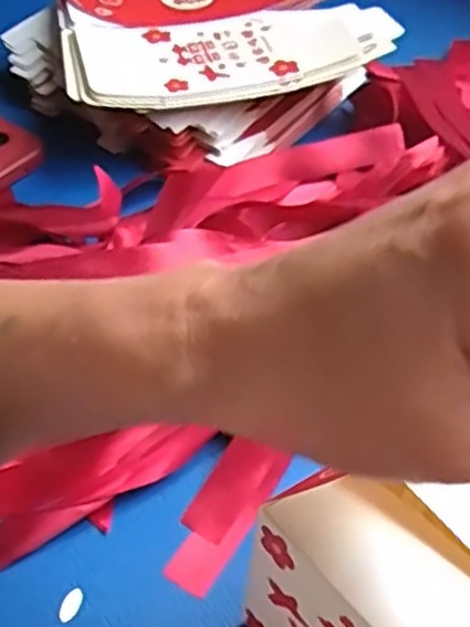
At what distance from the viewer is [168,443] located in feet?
1.08

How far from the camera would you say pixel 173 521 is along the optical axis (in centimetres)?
30.7

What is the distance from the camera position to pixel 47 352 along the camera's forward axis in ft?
0.62

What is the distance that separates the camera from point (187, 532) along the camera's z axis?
0.30m

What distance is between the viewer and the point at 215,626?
0.28 meters

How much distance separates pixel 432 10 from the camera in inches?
26.88

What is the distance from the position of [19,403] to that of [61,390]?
14 millimetres

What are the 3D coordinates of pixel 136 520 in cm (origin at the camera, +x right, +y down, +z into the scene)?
(-4.1, 8.6, 30.7)

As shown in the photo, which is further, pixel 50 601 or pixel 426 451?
pixel 50 601

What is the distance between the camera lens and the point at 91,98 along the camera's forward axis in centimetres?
42.7

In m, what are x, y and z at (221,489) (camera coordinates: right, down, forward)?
(-0.006, 0.075, 0.317)

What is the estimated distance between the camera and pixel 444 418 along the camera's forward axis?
0.495ft

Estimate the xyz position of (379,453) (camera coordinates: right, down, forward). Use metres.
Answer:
(0.030, 0.030, 0.162)

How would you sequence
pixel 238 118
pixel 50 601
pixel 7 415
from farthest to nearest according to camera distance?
pixel 238 118
pixel 50 601
pixel 7 415

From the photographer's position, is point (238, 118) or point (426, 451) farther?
point (238, 118)

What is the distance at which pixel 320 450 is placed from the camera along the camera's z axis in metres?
0.17

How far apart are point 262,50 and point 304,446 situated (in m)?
0.36

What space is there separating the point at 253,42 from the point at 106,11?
97mm

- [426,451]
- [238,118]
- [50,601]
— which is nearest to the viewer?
[426,451]

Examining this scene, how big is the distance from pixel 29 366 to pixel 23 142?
293 millimetres

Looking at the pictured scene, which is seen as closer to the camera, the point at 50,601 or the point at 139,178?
the point at 50,601
